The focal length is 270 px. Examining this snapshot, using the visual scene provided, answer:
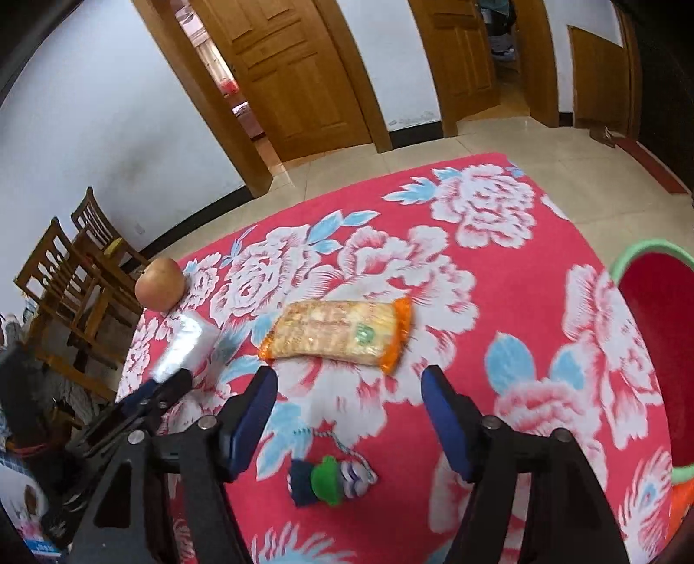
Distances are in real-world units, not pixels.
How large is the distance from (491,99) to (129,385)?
261.8 cm

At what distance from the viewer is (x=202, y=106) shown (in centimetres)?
107.2

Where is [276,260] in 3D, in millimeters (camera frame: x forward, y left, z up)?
(263, 74, 42)

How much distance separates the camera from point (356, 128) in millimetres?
1515

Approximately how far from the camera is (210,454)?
0.062m

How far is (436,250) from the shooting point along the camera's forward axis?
20.0cm

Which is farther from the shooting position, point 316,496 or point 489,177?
point 489,177

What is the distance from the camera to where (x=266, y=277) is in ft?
0.826

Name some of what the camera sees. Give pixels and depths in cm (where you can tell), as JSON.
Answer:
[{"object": "red bin", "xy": [651, 347]}, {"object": "cracker packet", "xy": [336, 332], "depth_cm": 16.3}]

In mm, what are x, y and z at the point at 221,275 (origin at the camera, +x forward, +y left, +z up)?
(287, 149, 31)

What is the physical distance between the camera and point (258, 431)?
0.089 m

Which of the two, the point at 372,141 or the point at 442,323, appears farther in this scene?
the point at 372,141

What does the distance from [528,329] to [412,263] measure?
101 millimetres

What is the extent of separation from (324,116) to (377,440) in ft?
6.259

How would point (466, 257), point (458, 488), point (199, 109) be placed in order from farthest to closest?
point (199, 109) > point (466, 257) > point (458, 488)

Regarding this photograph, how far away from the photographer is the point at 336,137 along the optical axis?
1.615m

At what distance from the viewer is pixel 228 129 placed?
1.262 m

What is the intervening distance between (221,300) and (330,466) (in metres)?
0.205
